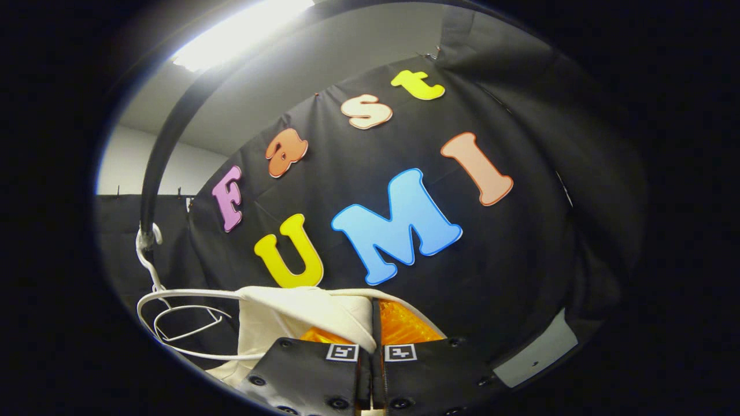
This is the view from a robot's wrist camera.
**Question:** Find the distance between the point at x=483, y=202 and the camera. Use centimetres.
**Answer:** It's 53.9cm away.

**Question:** i need the depth for the point at x=313, y=211
Use centimetres.
**Answer:** The point at x=313, y=211 sits about 65.5cm away.

**Question:** How much distance separates the camera from the point at x=484, y=255? Use centimetres.
**Answer:** It's 52.5cm away.

**Question:** What is the distance between the point at x=344, y=197 and the point at x=313, y=211, measured point to point? Use centimetres.
**Answer:** Around 13.5cm, point to point.

